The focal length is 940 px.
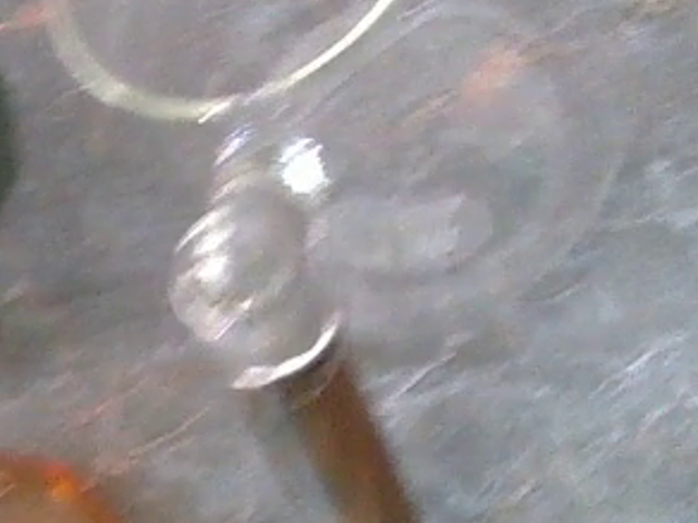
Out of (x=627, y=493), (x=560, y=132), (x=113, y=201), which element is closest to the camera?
(x=627, y=493)

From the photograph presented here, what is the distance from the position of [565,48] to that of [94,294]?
15.1cm

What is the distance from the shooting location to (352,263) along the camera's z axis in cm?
25.4

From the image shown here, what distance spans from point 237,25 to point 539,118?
3.87 inches

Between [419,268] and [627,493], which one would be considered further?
[419,268]

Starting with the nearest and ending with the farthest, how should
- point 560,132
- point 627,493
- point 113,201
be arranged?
point 627,493 → point 560,132 → point 113,201

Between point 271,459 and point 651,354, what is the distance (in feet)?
0.317

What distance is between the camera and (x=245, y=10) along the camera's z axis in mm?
288

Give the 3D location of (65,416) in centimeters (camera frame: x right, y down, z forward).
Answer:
(-8.5, 4.7, 27.1)

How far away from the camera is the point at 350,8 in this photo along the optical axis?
27.5 centimetres

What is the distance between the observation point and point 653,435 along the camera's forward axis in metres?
0.220

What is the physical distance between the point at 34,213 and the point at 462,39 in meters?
0.144

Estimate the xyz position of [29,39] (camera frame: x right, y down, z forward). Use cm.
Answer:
(-11.2, -7.8, 31.6)

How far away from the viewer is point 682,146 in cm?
23.4

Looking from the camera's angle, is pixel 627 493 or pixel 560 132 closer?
pixel 627 493

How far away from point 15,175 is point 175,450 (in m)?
0.113

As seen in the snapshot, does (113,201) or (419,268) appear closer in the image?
(419,268)

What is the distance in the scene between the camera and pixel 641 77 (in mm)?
242

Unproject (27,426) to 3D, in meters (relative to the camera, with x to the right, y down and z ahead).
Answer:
(-0.098, 0.050, 0.275)

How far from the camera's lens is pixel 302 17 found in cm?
28.0

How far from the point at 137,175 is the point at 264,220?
14.9cm

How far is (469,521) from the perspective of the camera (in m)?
0.227

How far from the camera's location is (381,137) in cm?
26.1
